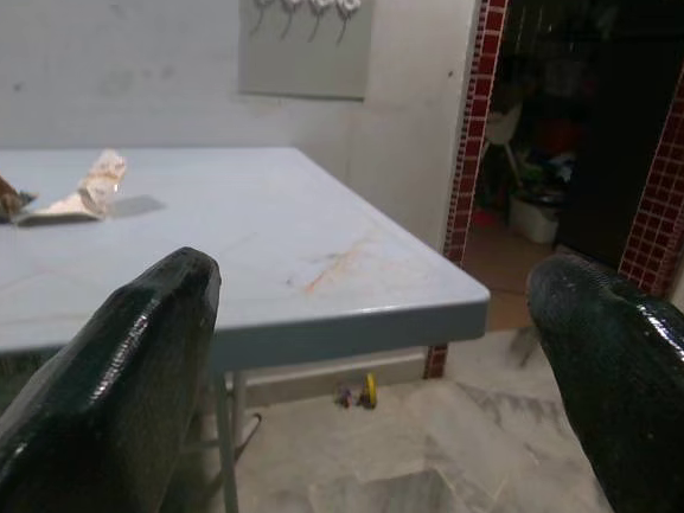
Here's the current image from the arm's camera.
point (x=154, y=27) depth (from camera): 0.944 m
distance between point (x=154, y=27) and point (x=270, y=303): 0.802 m
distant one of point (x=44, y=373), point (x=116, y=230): point (x=116, y=230)
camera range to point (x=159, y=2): 0.932 m
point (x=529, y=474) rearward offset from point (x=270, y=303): 0.779 m
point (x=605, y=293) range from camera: 0.079 m
